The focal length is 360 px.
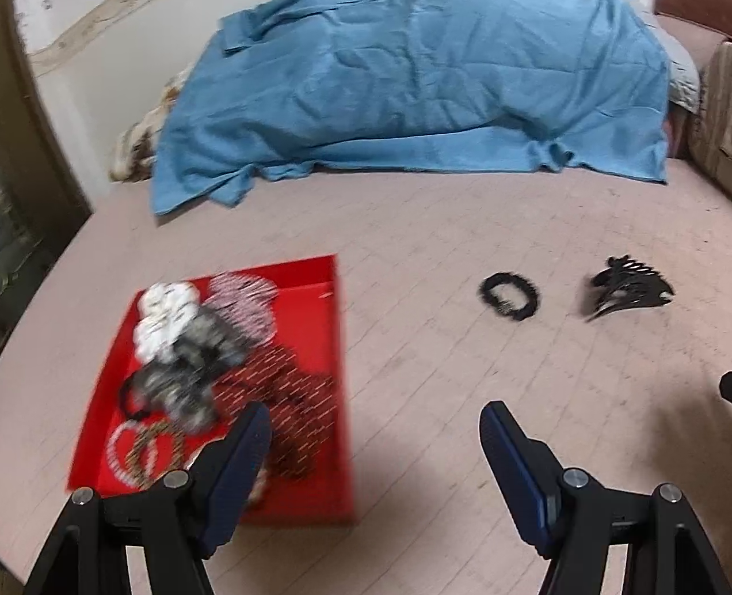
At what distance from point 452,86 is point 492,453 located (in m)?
0.531

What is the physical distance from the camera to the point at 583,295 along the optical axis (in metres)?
0.298

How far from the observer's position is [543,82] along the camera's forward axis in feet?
1.419

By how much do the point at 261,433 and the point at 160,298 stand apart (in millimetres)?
280

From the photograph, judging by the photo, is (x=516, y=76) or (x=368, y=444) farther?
(x=516, y=76)

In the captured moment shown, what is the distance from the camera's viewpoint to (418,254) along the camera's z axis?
1.208ft

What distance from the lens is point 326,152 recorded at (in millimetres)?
550

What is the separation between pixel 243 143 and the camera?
21.02 inches

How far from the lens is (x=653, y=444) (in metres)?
0.181

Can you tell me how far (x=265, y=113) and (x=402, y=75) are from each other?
225mm

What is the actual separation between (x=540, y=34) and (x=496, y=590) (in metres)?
0.667

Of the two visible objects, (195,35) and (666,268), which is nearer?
(666,268)

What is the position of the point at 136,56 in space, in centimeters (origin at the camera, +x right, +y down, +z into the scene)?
(-64.9, -68.5, 65.8)

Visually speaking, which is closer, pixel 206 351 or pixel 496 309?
pixel 206 351

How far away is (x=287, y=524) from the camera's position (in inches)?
7.25

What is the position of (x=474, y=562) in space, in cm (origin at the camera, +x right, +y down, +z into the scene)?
(6.3, 15.6, 15.9)

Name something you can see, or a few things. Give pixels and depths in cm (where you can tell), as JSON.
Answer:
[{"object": "black hair tie", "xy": [510, 298]}, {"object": "pink quilted bed", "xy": [438, 561], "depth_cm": 16.3}, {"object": "blue cloth", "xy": [415, 77], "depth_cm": 46.1}]

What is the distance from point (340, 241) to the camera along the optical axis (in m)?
0.405
